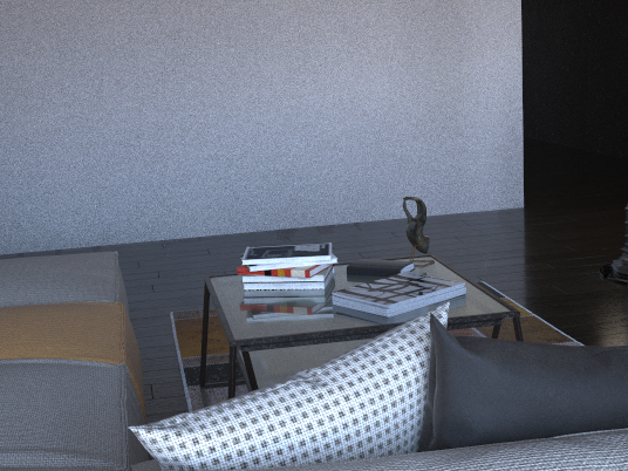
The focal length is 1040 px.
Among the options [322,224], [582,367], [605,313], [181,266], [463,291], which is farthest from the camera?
[322,224]

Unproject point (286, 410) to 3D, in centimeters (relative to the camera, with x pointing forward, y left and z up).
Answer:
(131, 4, -22)

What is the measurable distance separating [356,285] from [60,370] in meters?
0.98

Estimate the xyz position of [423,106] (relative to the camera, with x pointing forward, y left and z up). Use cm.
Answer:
(630, -66, 78)

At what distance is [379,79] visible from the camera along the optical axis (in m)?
6.22

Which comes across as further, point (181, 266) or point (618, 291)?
point (181, 266)

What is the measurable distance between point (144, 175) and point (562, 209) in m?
2.54

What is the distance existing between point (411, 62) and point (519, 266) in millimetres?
1771

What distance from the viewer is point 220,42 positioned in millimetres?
6007

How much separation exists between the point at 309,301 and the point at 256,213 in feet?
10.9

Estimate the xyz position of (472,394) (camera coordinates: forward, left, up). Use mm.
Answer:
(1330, -202, -203)

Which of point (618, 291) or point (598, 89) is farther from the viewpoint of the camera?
point (598, 89)

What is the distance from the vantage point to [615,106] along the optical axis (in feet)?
27.8

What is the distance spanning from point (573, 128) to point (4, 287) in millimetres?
6858

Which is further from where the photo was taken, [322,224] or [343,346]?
[322,224]

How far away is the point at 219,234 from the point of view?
20.4 ft

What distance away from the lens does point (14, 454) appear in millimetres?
1948

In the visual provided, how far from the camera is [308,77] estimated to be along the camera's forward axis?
6138mm

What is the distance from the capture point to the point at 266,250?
3.19 metres

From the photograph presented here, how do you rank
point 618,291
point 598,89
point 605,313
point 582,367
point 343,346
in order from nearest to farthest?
point 582,367 → point 343,346 → point 605,313 → point 618,291 → point 598,89

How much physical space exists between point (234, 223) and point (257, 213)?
14 cm

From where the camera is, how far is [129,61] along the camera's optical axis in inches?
233

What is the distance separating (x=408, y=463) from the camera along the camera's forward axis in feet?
3.92
